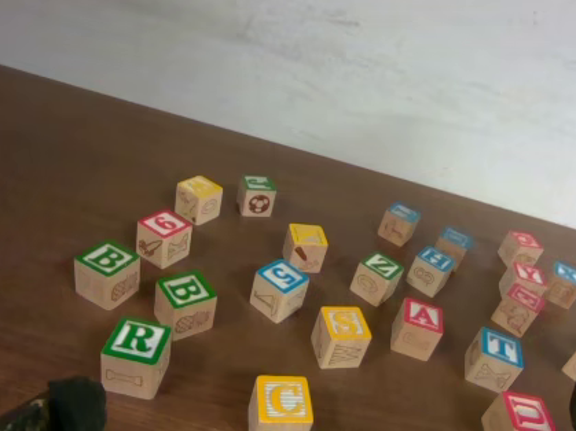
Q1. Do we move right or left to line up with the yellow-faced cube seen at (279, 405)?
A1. left

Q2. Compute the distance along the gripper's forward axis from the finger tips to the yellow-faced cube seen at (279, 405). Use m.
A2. ~0.105 m

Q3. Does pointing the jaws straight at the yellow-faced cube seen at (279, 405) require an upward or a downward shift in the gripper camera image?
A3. down

